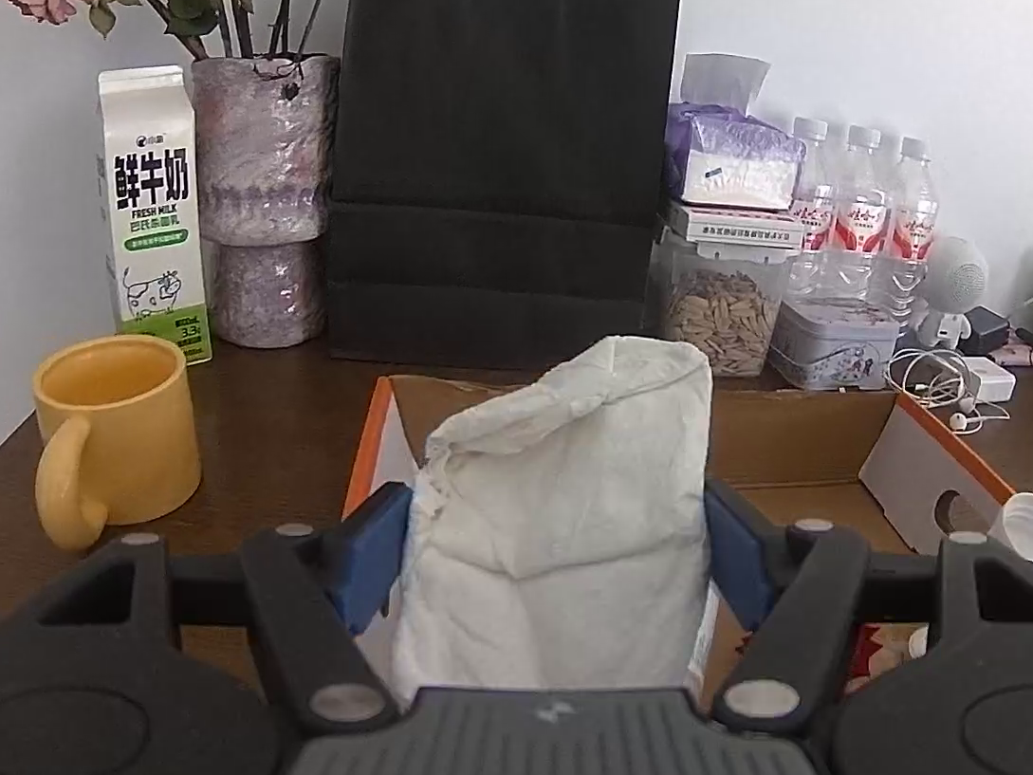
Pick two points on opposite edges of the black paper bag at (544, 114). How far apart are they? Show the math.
Physical span ≈ 24.7 cm
Edges: (340, 95), (663, 125)
Span in pixels = sqrt((663 - 340)^2 + (125 - 95)^2) = 324 px
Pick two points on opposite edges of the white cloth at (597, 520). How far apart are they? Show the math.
Physical span ≈ 5.5 cm
Edges: (410, 517), (704, 523)
Span in pixels = sqrt((704 - 410)^2 + (523 - 517)^2) = 294 px
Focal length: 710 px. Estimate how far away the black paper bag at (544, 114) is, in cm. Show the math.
Distance from the camera = focal length * physical span / span in pixels = 710 * 24.7 / 324 = 54.1 cm
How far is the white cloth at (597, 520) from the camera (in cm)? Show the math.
Distance from the camera = focal length * physical span / span in pixels = 710 * 5.5 / 294 = 13.3 cm
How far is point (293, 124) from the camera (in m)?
0.500
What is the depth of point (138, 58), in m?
0.562
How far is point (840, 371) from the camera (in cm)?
58.9
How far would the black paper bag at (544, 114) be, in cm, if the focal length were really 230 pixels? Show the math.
Distance from the camera = focal length * physical span / span in pixels = 230 * 24.7 / 324 = 17.5 cm
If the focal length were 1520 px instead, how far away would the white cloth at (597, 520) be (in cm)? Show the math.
Distance from the camera = focal length * physical span / span in pixels = 1520 * 5.5 / 294 = 28.4 cm
